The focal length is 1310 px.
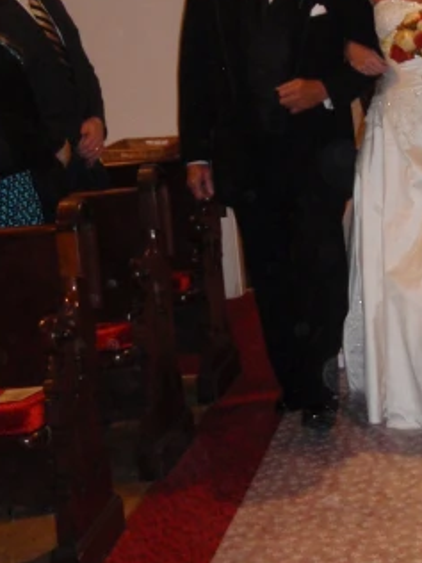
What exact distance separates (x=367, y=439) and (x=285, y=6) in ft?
5.39

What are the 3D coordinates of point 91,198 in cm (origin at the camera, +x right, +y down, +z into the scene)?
(-43, -30, 469)

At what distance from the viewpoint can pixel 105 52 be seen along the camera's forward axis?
7580 mm

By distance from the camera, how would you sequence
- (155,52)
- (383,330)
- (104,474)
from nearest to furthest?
(104,474) → (383,330) → (155,52)

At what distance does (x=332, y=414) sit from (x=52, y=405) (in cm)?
154

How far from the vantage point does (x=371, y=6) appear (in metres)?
5.21

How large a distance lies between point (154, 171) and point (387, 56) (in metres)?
1.16

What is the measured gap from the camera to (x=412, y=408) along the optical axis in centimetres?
479

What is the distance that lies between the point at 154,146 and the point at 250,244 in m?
1.51

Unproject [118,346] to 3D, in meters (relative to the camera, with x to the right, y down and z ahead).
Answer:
(-0.32, 0.22, 4.63)

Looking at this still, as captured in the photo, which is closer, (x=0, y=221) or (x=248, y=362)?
(x=0, y=221)

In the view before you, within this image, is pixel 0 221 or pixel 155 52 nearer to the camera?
pixel 0 221

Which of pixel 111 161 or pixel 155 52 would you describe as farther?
pixel 155 52

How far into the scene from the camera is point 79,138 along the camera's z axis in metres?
5.41

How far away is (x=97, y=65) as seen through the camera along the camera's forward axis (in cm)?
762

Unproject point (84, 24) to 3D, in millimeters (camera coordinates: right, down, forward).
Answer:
(-744, -1505, 7565)

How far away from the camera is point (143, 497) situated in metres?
4.50

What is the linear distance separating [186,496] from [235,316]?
2.71m

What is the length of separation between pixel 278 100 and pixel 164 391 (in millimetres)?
1153

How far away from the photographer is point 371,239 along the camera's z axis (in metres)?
4.98

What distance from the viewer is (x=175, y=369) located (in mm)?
4909

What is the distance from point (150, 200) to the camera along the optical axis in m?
4.63

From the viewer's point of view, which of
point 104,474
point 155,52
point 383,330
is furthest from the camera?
point 155,52
